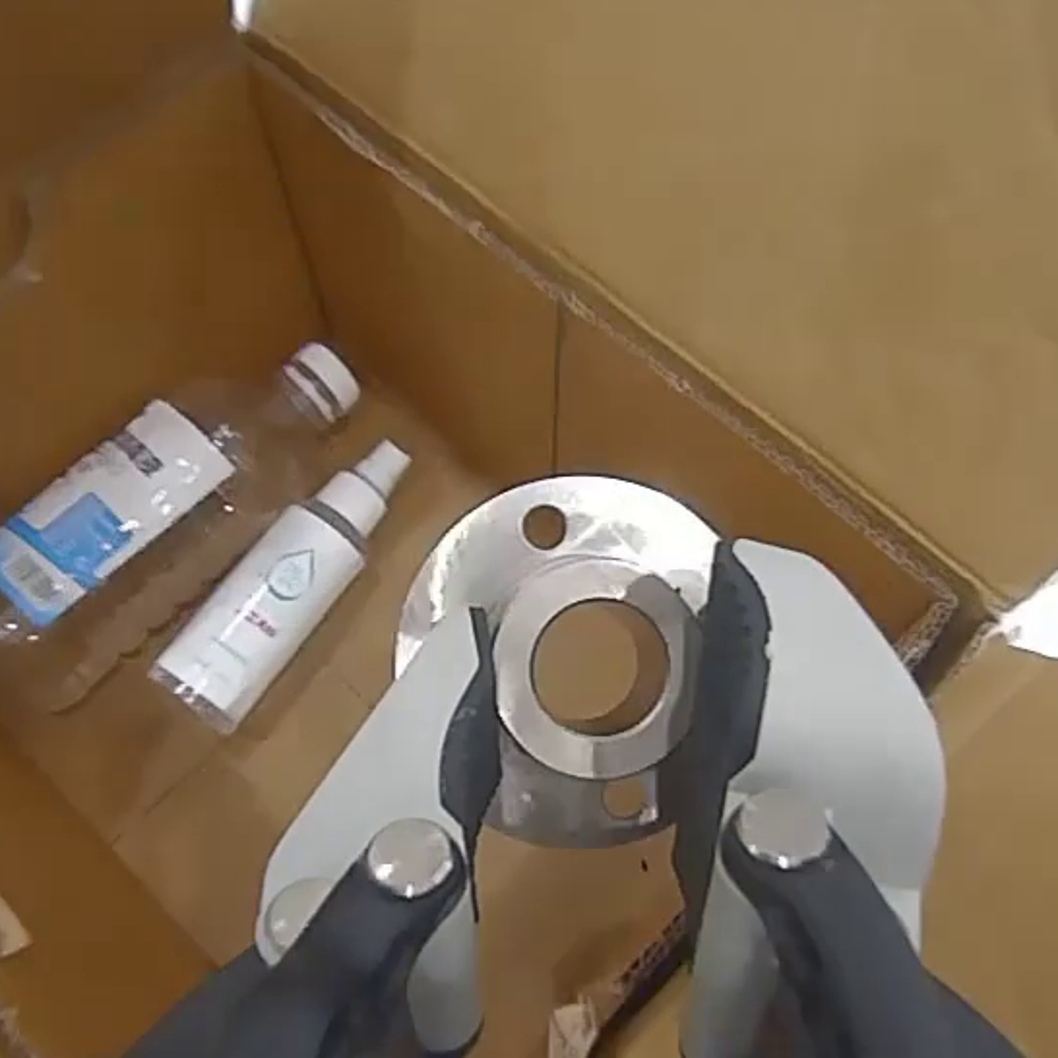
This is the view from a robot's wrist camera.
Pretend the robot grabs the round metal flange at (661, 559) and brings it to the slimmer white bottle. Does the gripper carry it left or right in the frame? left
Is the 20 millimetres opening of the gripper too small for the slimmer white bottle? yes
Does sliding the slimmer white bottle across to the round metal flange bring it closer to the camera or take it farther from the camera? closer
